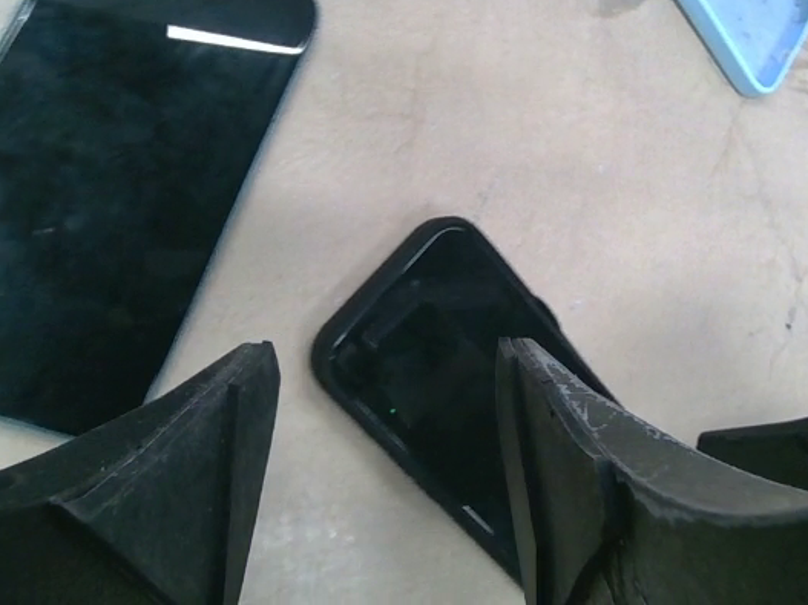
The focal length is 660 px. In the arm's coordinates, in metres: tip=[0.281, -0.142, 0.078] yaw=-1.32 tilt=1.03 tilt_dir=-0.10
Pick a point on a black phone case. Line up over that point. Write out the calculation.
Black phone case: at (348, 317)
Spot straight below the gripper: (291, 342)
Offset right in the image: about 0.016 m
Offset up in the image: about 0.007 m
Image right, in the arm's axes = (cos(yaw), sin(yaw)) = (cos(-1.32), sin(-1.32)) = (0.248, -0.969)
Image up, in the arm's axes = (-sin(yaw), cos(yaw)) = (0.969, 0.248)
Move = offset right * image right + offset up * image up = 0.016 * (0.248, -0.969) + 0.007 * (0.969, 0.248) = (0.011, -0.014) m
New position = tip + move = (0.281, -0.142) + (0.011, -0.014) = (0.292, -0.156) m
Length of the move = sqrt(0.011^2 + (-0.014)^2) = 0.018 m
Lined up before moving (within 0.02 m)? 0.018 < 0.02, so yes
